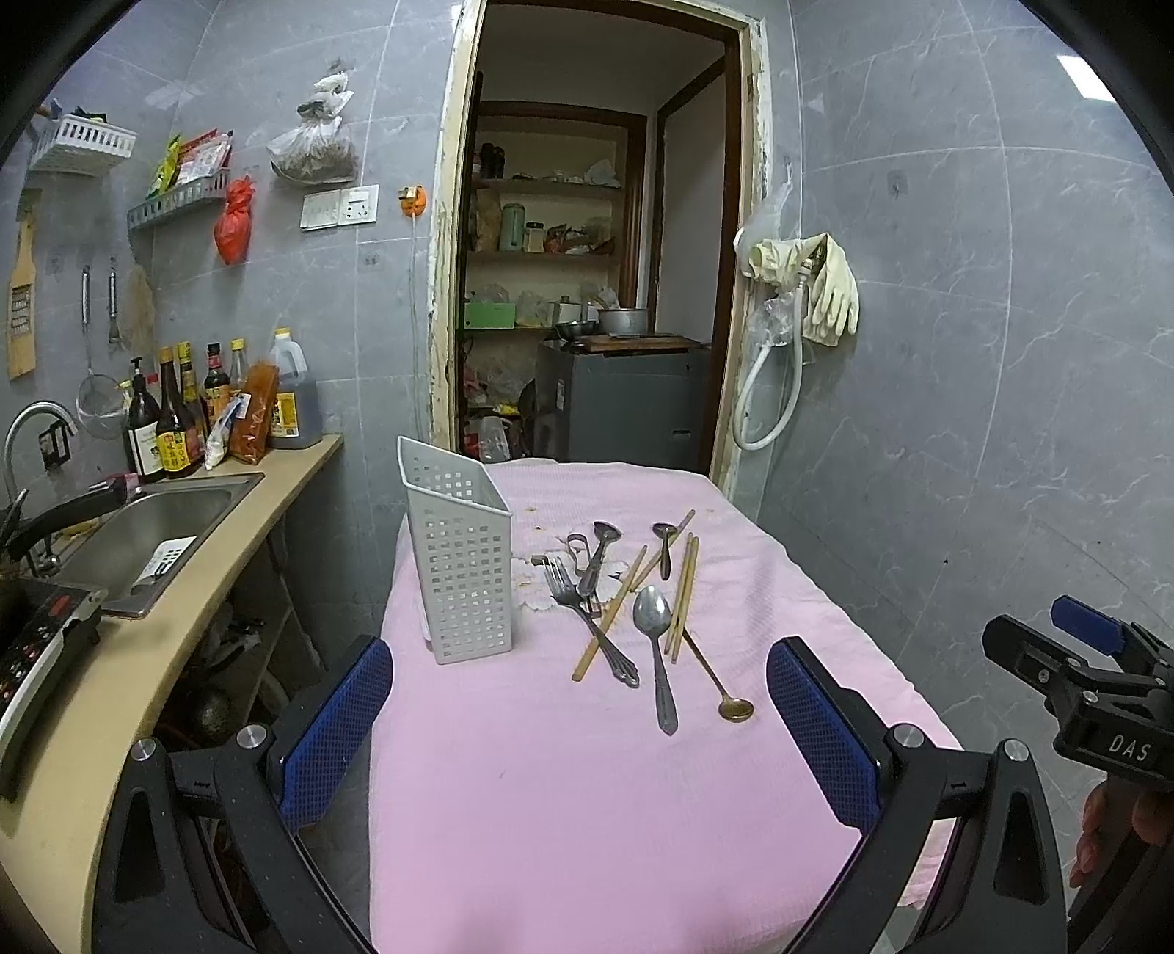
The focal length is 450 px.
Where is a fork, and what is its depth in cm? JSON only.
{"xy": [579, 613], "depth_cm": 43.2}
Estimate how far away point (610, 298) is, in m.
1.97
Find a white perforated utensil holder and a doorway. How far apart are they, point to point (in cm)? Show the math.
White perforated utensil holder: at (461, 557), depth ≈ 32.0 cm
Doorway: at (594, 293), depth ≈ 206.4 cm
Gap in the image plane ≈ 113.2 cm
Depth gap = 206.4 − 32.0 = 174.4 cm
Straight-line distance = √(gap in the image plane² + depth gap²) = √(113.2² + 174.4²) = 207.9 cm
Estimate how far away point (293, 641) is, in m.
0.94
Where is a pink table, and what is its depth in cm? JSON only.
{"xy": [587, 792], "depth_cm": 26.1}
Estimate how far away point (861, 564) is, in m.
0.81
